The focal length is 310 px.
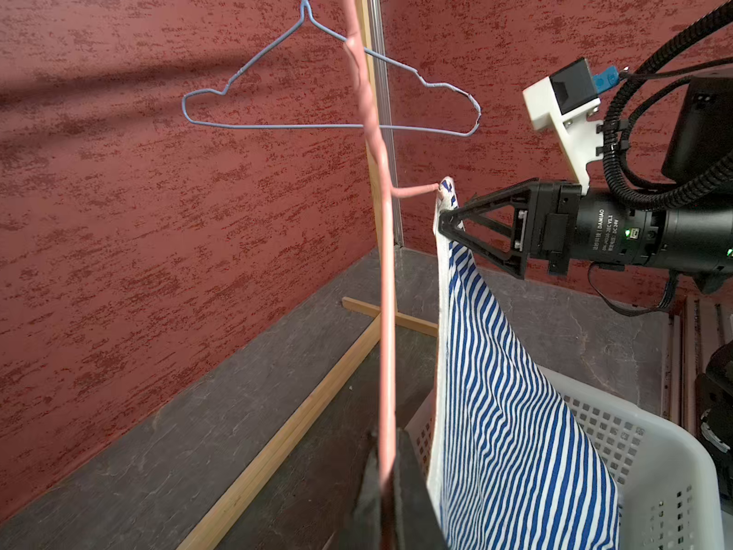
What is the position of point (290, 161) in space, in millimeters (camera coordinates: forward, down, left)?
(685, -233, 162)

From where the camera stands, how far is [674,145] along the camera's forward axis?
19.5cm

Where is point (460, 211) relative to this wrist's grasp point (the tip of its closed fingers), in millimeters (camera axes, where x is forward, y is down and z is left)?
(155, -99, -72)

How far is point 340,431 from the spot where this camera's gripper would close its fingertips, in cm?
43.1

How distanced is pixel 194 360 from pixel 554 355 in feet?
2.240

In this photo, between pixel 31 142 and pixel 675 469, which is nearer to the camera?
pixel 675 469

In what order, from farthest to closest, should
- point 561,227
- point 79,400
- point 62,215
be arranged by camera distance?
1. point 79,400
2. point 62,215
3. point 561,227

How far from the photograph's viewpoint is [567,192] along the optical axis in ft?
0.671

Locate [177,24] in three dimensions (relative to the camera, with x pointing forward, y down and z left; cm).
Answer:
(48.6, -35.5, 28.5)

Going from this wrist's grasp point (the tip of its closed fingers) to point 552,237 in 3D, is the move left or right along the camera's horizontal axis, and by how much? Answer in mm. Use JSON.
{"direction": "right", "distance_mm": 130}

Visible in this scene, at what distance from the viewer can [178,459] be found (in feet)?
1.629

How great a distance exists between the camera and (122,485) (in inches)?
18.80

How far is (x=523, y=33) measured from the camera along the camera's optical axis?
0.575 m

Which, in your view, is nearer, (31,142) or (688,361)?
(31,142)

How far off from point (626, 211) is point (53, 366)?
72.1cm

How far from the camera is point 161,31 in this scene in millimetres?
474

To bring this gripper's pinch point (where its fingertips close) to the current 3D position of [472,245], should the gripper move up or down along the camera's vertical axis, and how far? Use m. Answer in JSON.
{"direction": "up", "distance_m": 0.073}

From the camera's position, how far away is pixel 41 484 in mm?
509

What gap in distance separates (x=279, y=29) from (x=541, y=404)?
0.719 metres

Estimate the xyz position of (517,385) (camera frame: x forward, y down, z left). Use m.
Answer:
(0.244, 0.084, -0.124)

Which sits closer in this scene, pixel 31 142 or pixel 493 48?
pixel 31 142

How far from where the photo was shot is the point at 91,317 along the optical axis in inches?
19.73

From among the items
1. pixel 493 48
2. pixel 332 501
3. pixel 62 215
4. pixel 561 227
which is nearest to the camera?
pixel 561 227

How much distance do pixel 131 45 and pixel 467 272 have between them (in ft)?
1.801

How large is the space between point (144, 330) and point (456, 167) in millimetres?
748

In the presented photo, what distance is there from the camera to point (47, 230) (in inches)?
17.47

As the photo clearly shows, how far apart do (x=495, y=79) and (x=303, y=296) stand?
2.114 feet
